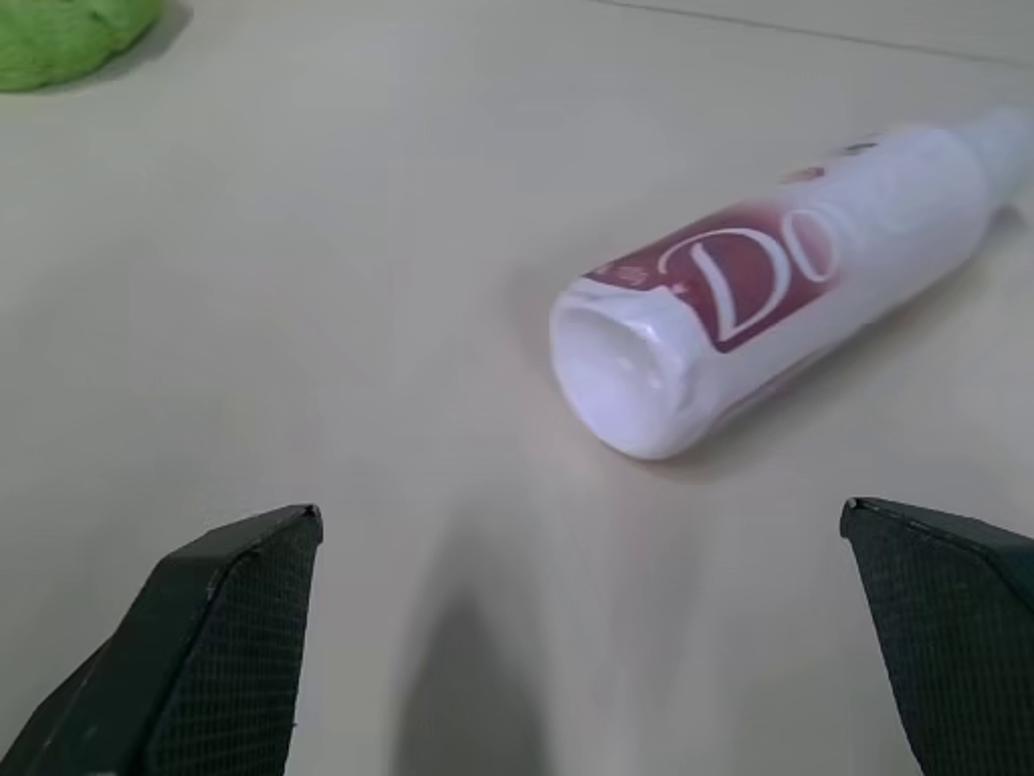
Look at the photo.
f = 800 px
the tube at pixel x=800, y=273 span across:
3 cm
